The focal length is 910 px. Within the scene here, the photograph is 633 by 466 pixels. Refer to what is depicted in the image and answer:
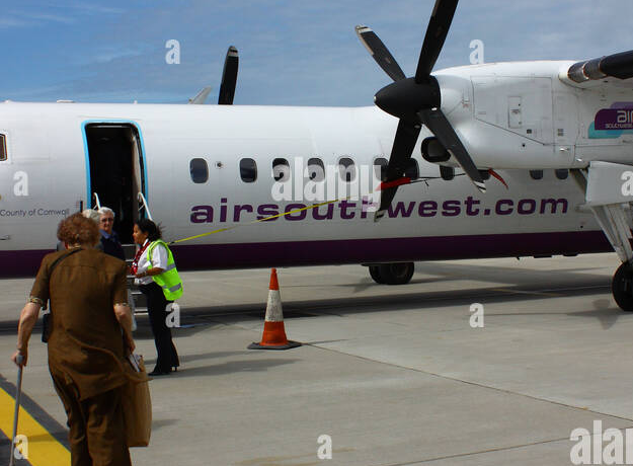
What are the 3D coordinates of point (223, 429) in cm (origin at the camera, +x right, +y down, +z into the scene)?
(-77, 163, 755)

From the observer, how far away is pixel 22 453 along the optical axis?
23.3 feet

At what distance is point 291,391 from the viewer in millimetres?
8856

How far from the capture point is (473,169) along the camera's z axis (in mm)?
12765

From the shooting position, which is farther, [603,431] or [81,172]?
[81,172]

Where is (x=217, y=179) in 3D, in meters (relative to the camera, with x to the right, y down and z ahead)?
(-1.47, -0.79, 13.46)

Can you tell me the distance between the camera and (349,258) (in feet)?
48.0

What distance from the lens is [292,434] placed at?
729cm

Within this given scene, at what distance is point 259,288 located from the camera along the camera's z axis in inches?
759

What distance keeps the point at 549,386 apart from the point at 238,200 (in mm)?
6255

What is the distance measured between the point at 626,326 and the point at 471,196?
3594mm

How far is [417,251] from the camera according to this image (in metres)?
14.9

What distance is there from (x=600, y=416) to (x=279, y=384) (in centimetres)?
323

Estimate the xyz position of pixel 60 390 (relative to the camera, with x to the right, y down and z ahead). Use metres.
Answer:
(-1.53, 0.94, 5.42)

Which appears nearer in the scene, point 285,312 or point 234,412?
point 234,412

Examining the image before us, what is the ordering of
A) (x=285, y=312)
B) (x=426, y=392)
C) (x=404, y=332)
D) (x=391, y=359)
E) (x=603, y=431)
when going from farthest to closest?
1. (x=285, y=312)
2. (x=404, y=332)
3. (x=391, y=359)
4. (x=426, y=392)
5. (x=603, y=431)

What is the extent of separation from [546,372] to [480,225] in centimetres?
589

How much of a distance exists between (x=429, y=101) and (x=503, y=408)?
235 inches

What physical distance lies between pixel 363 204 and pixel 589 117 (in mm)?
3679

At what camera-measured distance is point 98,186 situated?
13.9 meters

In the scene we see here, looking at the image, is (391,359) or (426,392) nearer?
(426,392)

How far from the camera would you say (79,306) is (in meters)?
5.20

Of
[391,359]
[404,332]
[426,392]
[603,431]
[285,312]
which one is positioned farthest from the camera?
[285,312]
